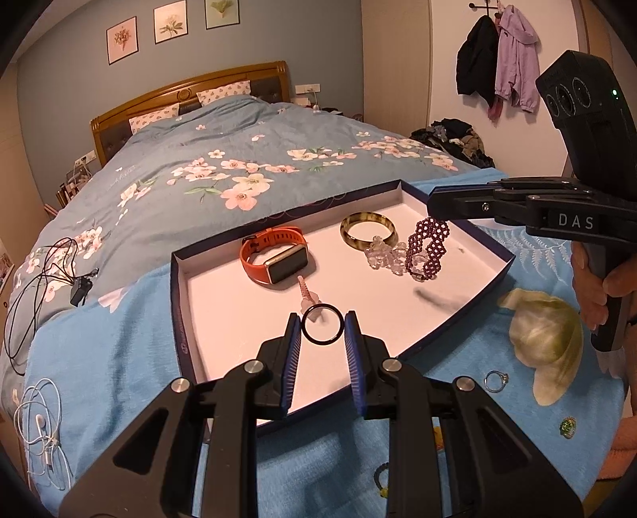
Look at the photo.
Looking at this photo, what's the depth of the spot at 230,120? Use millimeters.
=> 1324mm.
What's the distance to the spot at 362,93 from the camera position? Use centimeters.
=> 219.5cm.
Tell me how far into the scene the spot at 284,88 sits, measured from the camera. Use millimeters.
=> 1793mm.
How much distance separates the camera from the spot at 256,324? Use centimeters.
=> 18.9cm.
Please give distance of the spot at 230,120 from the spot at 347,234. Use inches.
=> 59.0in.
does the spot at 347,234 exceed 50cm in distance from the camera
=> No.
